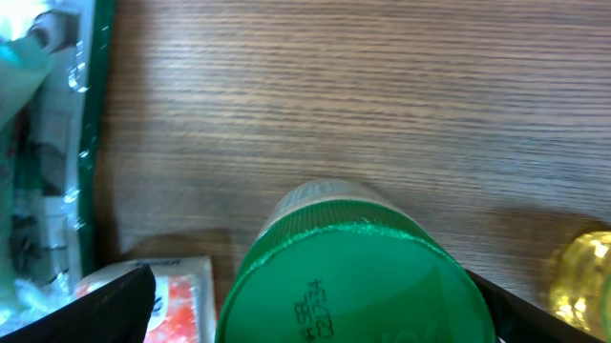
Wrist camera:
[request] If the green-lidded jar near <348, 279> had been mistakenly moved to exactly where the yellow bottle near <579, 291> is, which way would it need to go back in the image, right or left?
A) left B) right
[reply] A)
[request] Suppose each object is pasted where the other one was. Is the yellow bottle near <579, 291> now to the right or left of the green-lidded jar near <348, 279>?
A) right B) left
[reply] B)
